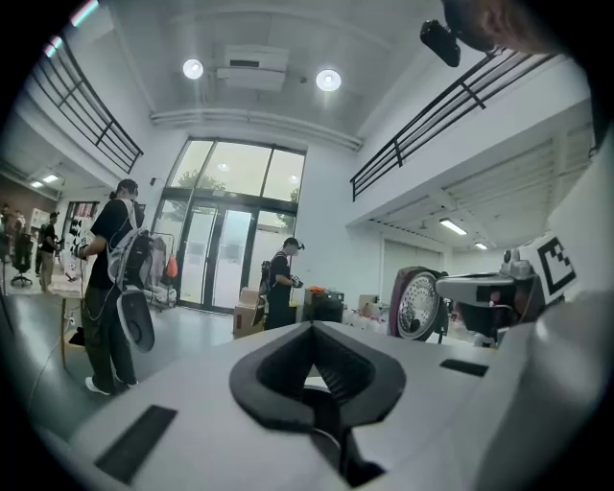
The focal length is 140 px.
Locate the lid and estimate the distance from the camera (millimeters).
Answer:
(419,306), 405 millimeters

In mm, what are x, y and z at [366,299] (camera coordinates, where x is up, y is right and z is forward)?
(-1264, 1412, 3371)

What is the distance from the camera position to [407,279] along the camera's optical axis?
374mm

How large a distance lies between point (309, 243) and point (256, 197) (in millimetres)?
1678

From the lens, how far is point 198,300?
265.0cm

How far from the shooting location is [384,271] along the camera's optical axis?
3.656m

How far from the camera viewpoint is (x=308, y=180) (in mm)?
3436

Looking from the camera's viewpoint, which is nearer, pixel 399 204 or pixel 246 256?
pixel 399 204

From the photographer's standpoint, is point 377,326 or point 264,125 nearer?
point 377,326

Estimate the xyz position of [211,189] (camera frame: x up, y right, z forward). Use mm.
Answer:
(1438, -2371, 2966)

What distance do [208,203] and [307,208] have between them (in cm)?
237.3

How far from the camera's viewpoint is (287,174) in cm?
355.1

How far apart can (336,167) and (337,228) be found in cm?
175.9

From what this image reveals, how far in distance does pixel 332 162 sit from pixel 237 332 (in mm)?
4444

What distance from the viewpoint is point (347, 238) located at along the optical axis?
3.459 meters

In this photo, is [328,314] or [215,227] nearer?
[328,314]

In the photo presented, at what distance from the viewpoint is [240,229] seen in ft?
10.225

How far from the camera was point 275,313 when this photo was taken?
1.738m
